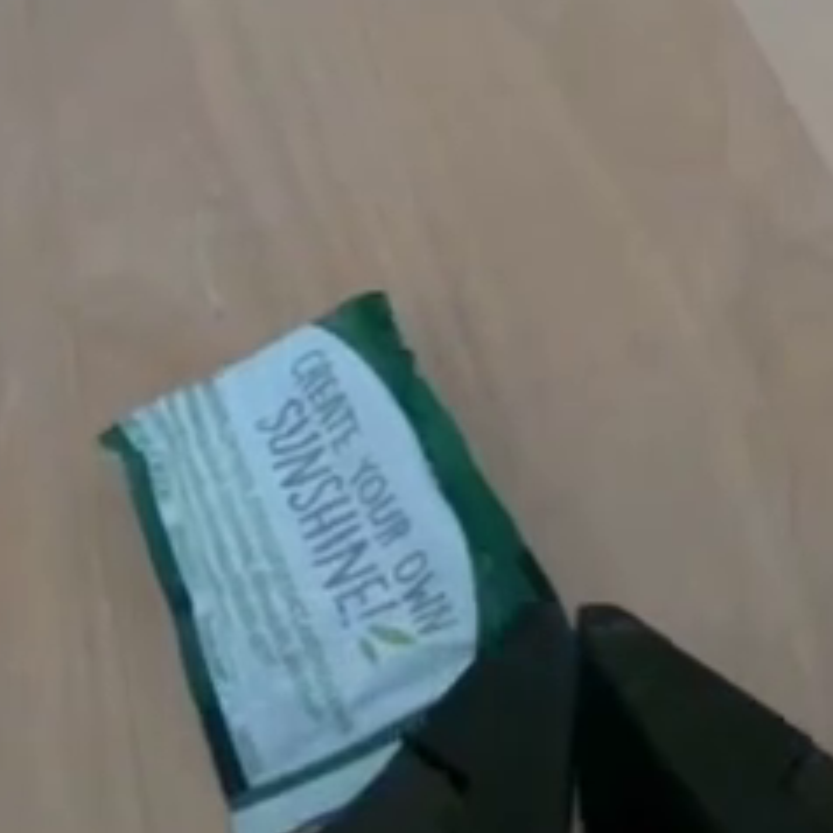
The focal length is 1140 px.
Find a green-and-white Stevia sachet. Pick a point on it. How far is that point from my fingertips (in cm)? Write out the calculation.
Where the fingertips would meet: pixel (560, 645), depth: about 10.9 cm
Green-and-white Stevia sachet: pixel (344, 565), depth: about 11.7 cm
Ahead = object depth - fingertip depth = 11.7 - 10.9 = 0.8 cm
Right of the fingertips: about -2.1 cm
Down from the fingertips: about -0.7 cm
Distance = sqrt(ahead^2 + right^2 + down^2) = sqrt(0.8^2 + (-2.1)^2 + (-0.7)^2) = 2.4 cm
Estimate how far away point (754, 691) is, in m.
0.11
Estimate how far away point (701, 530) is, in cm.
11.8
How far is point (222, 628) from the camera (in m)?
0.12
